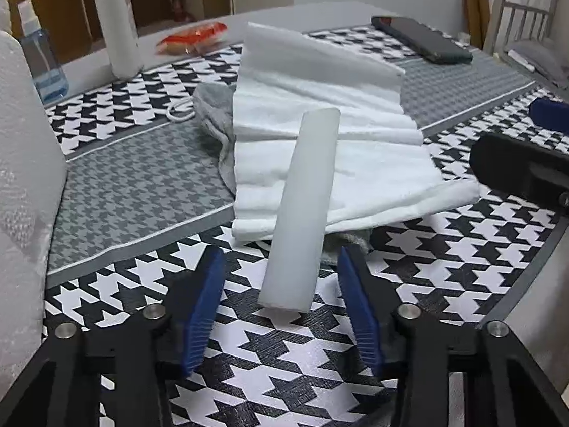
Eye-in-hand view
Input: Against the foam tube, is the grey cloth at (213, 109) down or up in the picture?
(1) up
(2) down
Output: (1)
Input: Which side of the grey cloth at (213, 109) is the foam tube on in the image, left or right?
(1) right
(2) left
Output: (1)
Input: The foam tube is the target. Does the grey cloth at (213, 109) need to go farther from the camera or closer to it to reach it? Pick one.
(1) farther
(2) closer
Output: (2)
